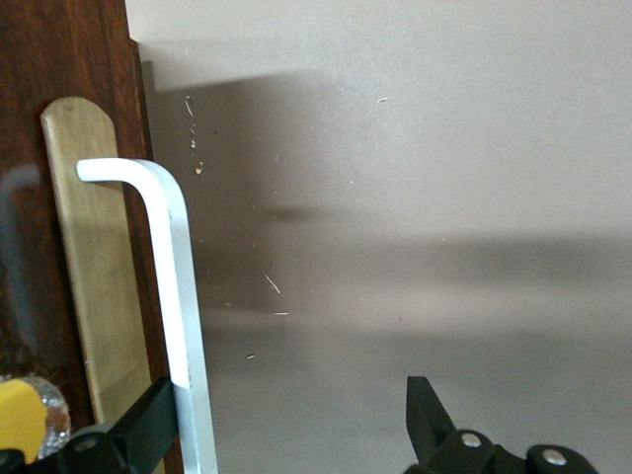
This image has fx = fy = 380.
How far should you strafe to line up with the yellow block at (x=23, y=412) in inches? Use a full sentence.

The side-to-side move that centers the gripper on the yellow block at (x=23, y=412) is 3.5 in to the left.

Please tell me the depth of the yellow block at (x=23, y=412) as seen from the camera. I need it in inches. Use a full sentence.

The depth at the yellow block at (x=23, y=412) is 5.0 in.

